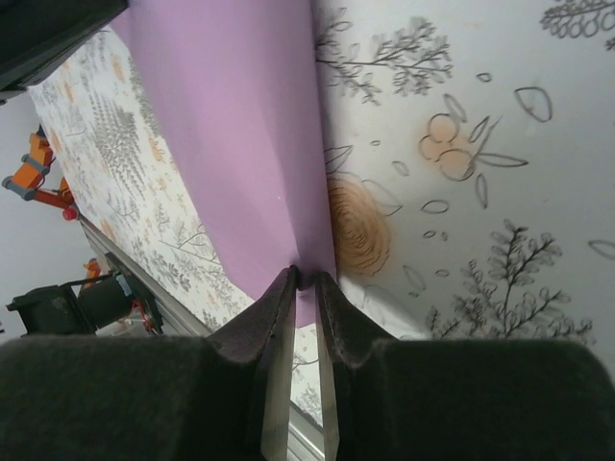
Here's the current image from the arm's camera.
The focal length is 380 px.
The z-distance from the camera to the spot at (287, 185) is 14 cm.
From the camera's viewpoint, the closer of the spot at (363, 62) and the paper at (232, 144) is the spot at (363, 62).
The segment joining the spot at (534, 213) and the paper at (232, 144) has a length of 12 cm.
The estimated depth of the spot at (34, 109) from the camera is 69 cm.
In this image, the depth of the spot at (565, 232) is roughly 8 cm.
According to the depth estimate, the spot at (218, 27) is 13 cm from the camera.
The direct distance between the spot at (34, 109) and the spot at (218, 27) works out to 75 cm.
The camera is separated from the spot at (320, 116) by 12 cm.
